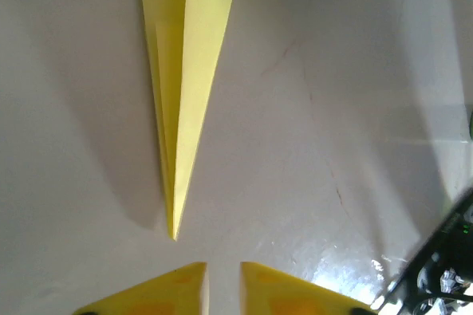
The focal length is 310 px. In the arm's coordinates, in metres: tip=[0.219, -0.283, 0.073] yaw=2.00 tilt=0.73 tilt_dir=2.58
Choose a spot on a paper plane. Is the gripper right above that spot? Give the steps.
Paper plane: at (187, 82)
Spot straight below the gripper: (143, 231)
Offset right in the picture ~ 0.017 m
Offset up in the picture ~ 0.066 m
Picture right, in the arm's axes = (cos(yaw), sin(yaw)) = (cos(2.00), sin(2.00)) = (-0.416, 0.909)
Picture up, in the arm's axes = (-sin(yaw), cos(yaw)) = (-0.909, -0.416)
Move = offset right * picture right + offset up * picture up = 0.017 * (-0.416, 0.909) + 0.066 * (-0.909, -0.416) = (-0.067, -0.012) m
Target = tip + move = (0.219, -0.283) + (-0.067, -0.012) = (0.152, -0.295) m
Length of the move = sqrt((-0.067)**2 + (-0.012)**2) = 0.068 m
Lined up (within 0.02 m)? 0.068 >= 0.02, so no
